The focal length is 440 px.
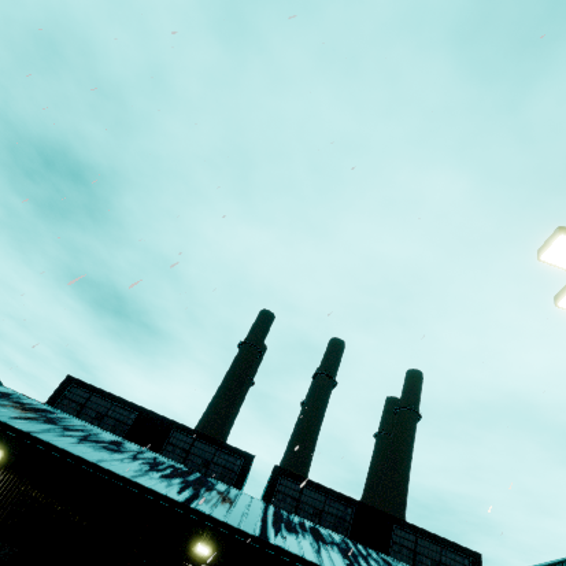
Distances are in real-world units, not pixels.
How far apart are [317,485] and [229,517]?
10051 mm

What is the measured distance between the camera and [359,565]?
46.4 feet

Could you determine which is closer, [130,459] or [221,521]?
[221,521]

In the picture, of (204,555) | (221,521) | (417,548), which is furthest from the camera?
(417,548)

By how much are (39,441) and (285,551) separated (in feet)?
25.3

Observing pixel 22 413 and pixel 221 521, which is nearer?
pixel 221 521

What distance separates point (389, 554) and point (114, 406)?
1550 cm

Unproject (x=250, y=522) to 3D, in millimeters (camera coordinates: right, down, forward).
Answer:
(-1002, 7395, 13589)

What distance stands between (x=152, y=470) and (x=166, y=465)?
2260mm

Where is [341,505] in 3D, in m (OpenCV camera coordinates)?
(2.96, 11.05, 21.85)

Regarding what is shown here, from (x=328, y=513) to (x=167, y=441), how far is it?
8.74 metres

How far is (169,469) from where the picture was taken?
1674 cm

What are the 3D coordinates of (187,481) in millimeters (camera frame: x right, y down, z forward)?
(-3425, 7120, 15827)

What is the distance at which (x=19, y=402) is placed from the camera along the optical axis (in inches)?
691

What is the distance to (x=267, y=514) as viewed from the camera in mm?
16071

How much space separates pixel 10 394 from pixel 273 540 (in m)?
12.9

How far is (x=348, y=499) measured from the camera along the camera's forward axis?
21.9 m

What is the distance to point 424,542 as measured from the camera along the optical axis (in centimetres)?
2135

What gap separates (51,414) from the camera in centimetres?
1778

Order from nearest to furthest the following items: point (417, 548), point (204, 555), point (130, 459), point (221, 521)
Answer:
point (221, 521) → point (130, 459) → point (204, 555) → point (417, 548)

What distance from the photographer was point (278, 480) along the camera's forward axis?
22.0 metres

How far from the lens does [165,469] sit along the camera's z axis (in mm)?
16398
